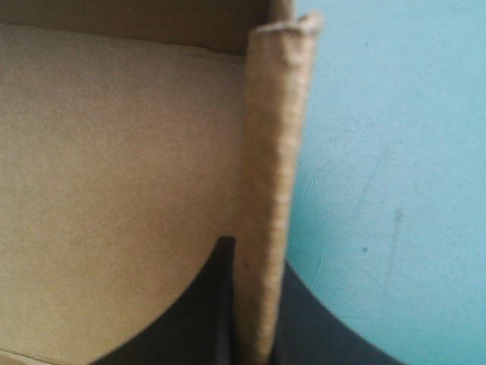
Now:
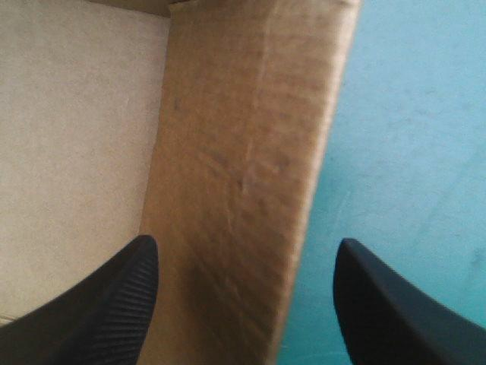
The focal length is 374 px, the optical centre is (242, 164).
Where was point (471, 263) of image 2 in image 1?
[395, 219]
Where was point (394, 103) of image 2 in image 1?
[331, 127]
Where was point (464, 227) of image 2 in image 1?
[386, 196]
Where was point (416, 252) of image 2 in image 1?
[359, 214]
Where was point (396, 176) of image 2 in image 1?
[339, 169]
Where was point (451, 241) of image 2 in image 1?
[379, 205]
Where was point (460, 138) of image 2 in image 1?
[372, 143]
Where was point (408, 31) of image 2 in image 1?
[332, 88]
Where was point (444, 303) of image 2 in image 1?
[383, 247]
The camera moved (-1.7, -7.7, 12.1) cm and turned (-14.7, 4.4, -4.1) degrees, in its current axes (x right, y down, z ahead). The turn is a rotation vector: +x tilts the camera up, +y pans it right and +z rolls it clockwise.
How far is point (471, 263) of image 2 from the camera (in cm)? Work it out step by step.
In image 1: (395, 219)
Lens distortion: small
Without the rotation = (395, 219) rotated by (14.7, -4.4, 4.1) degrees = (361, 132)
Shift in y = 132 - 263 = -131 px
Pixels from centre = 132 - 164 = -32 px
Depth = (focal length * move down - pixels from centre * move ahead) / shift = (374 * (-7.7) - (-32) * 12.1) / (-131) = (-2879.8 - (-387.2)) / (-131) = -2492.6 / (-131) = 19.0 cm
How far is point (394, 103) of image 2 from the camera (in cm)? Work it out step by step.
In image 1: (331, 127)
Lens distortion: small
Without the rotation = (331, 127) rotated by (14.7, -4.4, 4.1) degrees = (311, 33)
Shift in x = 311 - 394 = -83 px
Pixels from centre = 311 - 242 = 69 px
Depth = (focal length * move right - pixels from centre * move ahead) / shift = (374 * (-1.7) - 69 * 12.1) / (-83) = (-635.8 - 834.9) / (-83) = -1470.7 / (-83) = 17.7 cm
